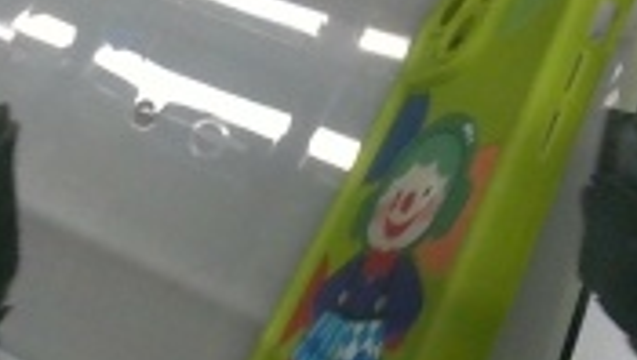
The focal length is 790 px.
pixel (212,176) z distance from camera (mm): 235
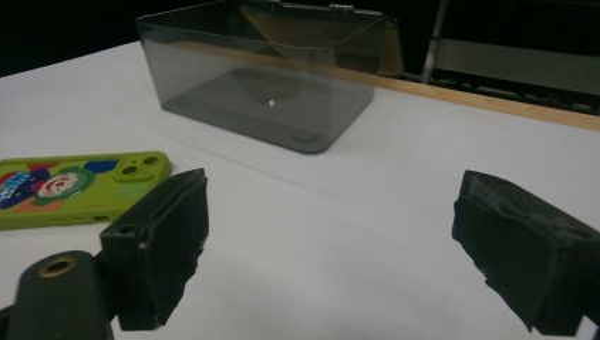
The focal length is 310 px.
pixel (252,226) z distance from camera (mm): 221
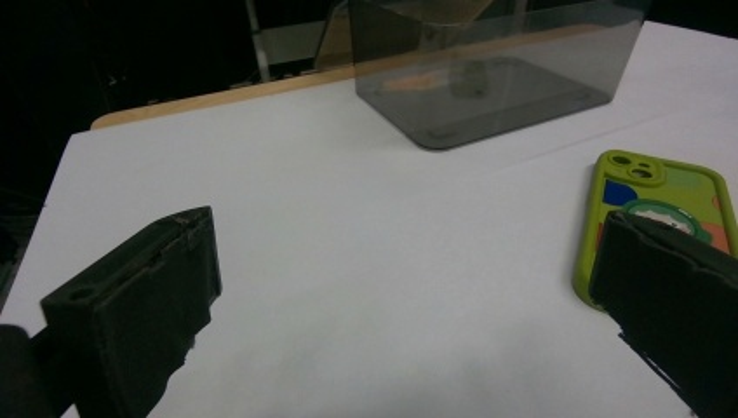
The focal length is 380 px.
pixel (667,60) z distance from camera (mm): 459
